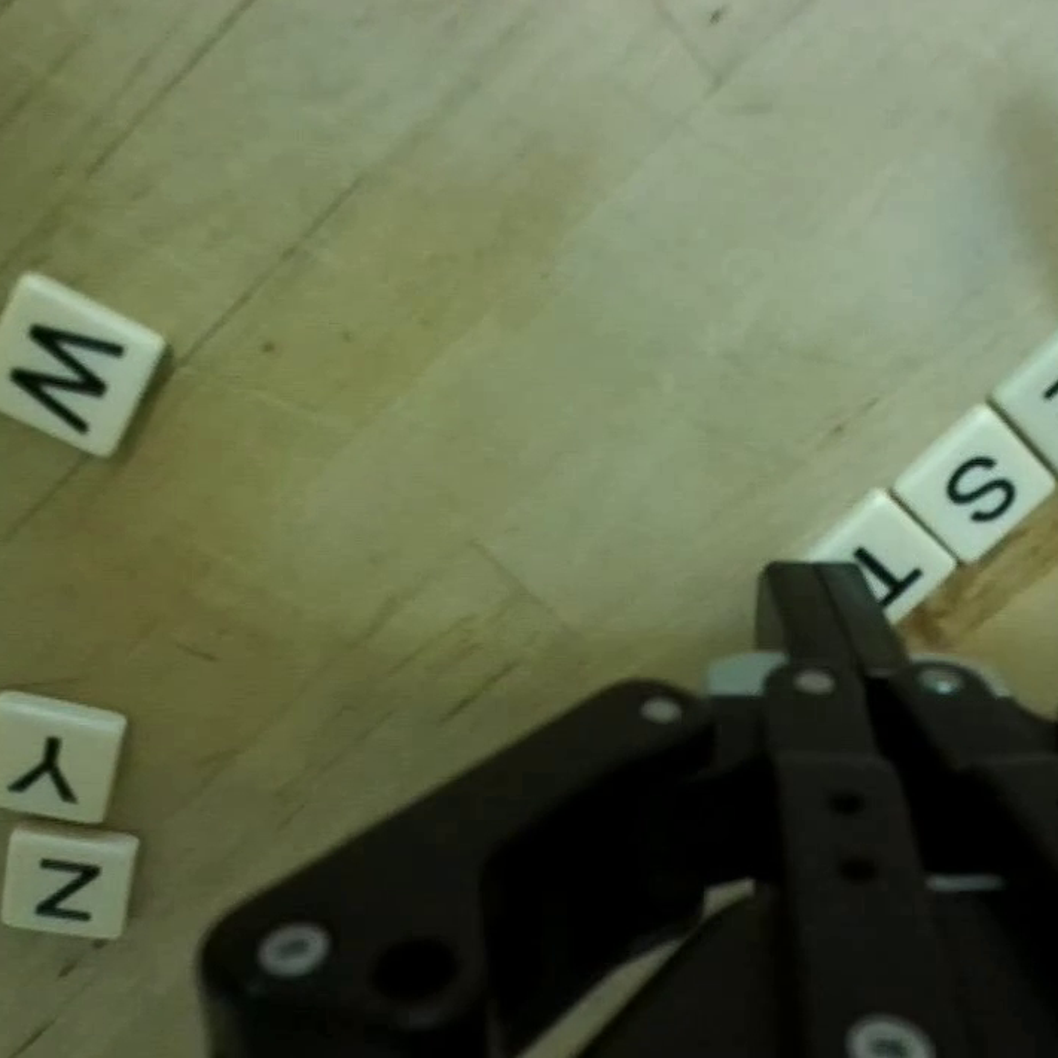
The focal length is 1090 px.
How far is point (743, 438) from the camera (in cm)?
16.3
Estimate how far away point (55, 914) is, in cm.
17.6
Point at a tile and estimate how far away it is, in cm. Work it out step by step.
Location: (63, 375)
Edges: (37, 429), (97, 303)
Span in pixels = √((97 − 37)² + (429 − 303)²) = 140 px
True span ≈ 1.9 cm
Distance = focal length × true span / span in pixels = 1090 × 1.9 / 140 = 14.8 cm
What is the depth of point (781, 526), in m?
0.170
